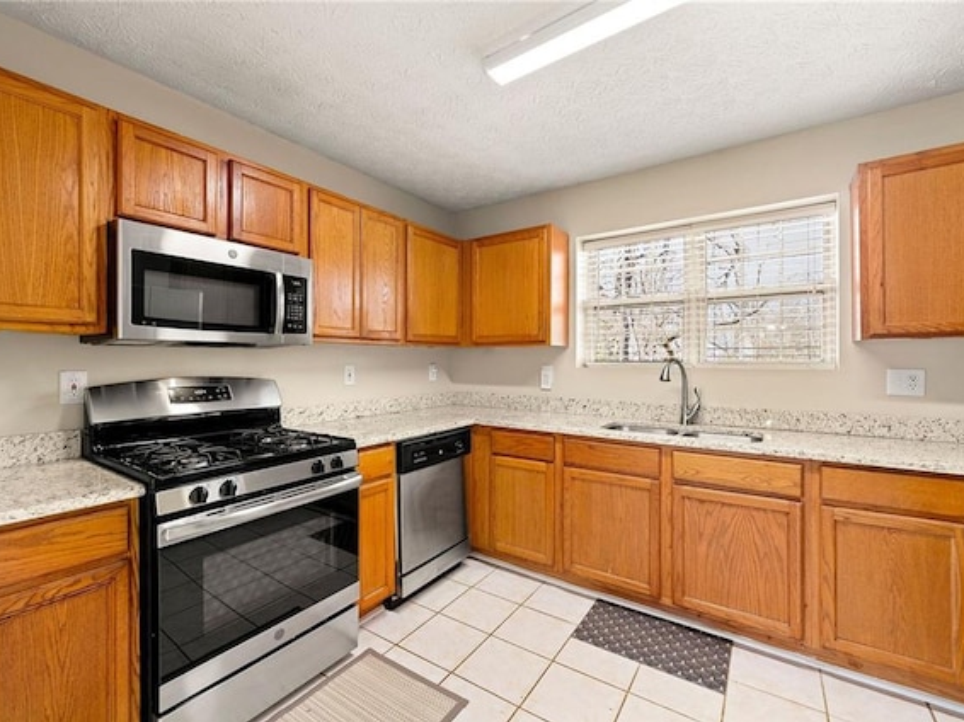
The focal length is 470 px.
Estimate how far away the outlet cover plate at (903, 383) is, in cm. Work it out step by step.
Opposite edges: (886, 383), (925, 383)
Physical span ≈ 18.8 cm
Apparent span = 925 − 886 = 39 px
Distance = focal length × physical span / apparent span = 470 × 18.8 / 39 = 226.6 cm
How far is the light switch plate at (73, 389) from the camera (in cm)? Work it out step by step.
Opposite edges: (73, 370), (73, 404)
Physical span ≈ 13.6 cm
Apparent span = 404 − 370 = 34 px
Distance = focal length × physical span / apparent span = 470 × 13.6 / 34 = 188.0 cm
